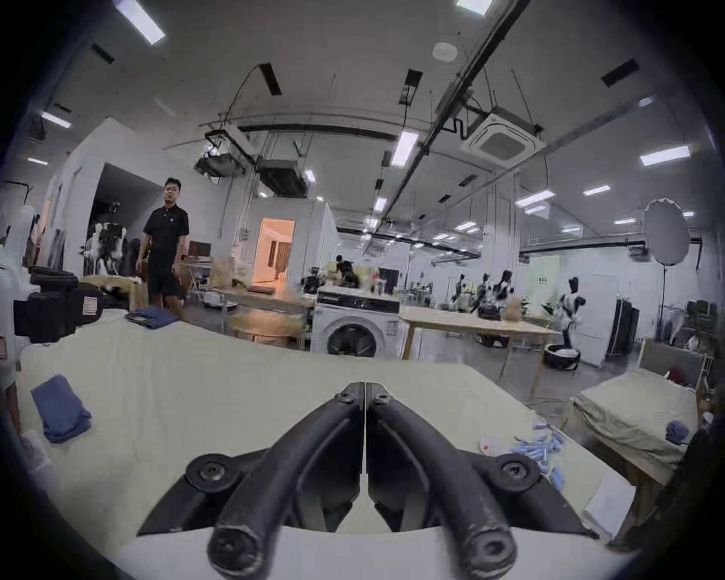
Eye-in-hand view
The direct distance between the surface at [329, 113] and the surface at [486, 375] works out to 565.6 centimetres.
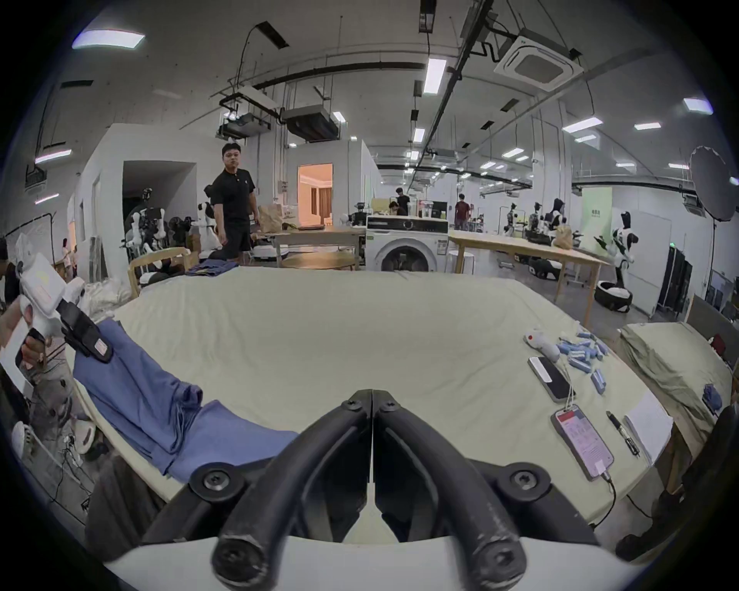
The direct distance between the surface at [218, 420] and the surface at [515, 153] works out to 850.0 centimetres.
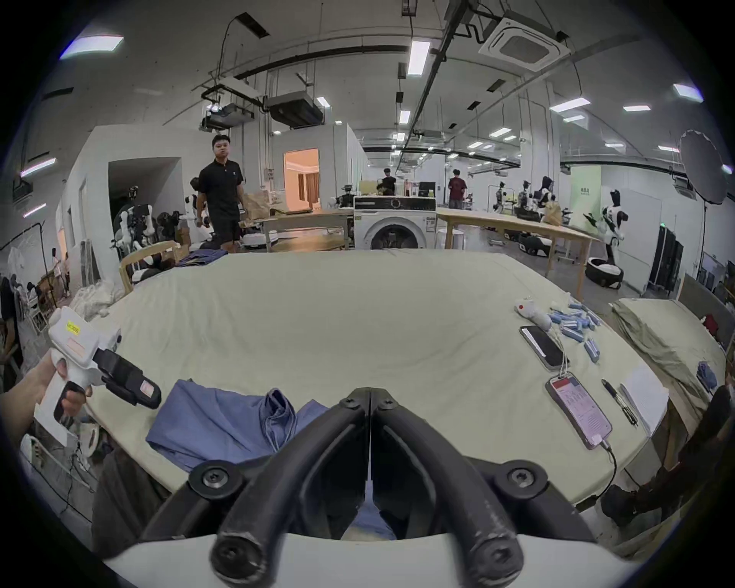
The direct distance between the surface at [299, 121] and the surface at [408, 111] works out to 316.4 centimetres.
